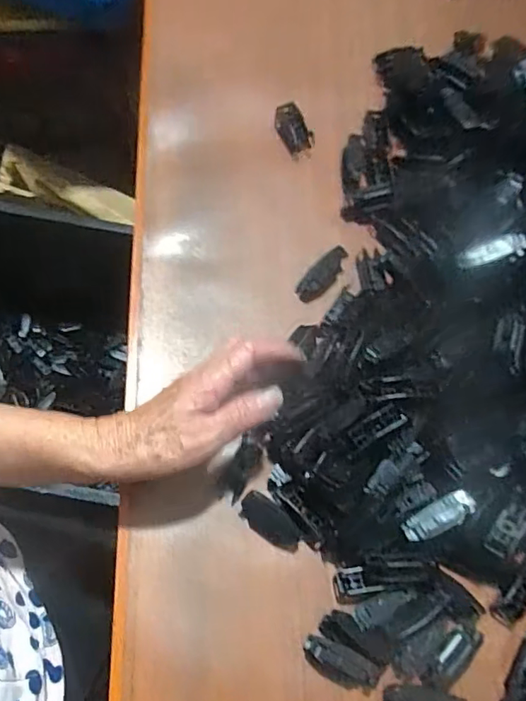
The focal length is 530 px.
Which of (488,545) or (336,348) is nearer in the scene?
(488,545)

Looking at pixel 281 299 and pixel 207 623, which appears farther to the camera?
pixel 281 299

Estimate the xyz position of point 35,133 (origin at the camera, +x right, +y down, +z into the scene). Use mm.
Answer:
(-416, -383, 975)

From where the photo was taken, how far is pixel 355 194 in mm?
511

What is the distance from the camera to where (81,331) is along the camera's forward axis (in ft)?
3.312

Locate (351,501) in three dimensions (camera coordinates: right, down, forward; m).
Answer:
(0.060, 0.108, 0.371)

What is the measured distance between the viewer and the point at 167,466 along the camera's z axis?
1.013 ft

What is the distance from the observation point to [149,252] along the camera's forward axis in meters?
0.453

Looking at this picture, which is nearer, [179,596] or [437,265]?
[179,596]

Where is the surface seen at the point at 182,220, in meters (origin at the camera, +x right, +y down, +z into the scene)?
(-0.075, -0.110, 0.481)

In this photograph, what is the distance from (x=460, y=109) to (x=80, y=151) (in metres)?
0.741

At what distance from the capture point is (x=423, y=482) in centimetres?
38.9

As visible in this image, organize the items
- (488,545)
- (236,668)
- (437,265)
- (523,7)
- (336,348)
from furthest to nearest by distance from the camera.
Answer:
(523,7) → (437,265) → (336,348) → (488,545) → (236,668)

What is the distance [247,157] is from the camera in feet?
1.723

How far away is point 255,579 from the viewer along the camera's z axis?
1.180 feet

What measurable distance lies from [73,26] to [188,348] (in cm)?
67.9

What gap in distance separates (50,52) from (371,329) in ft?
2.488

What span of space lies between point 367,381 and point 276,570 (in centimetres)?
14.8

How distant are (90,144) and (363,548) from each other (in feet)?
3.063

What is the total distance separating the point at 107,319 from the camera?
1.024 m

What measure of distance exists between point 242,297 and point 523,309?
206 mm

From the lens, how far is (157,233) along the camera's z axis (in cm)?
46.5

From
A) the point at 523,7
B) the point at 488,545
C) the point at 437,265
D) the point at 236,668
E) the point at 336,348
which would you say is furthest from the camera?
the point at 523,7
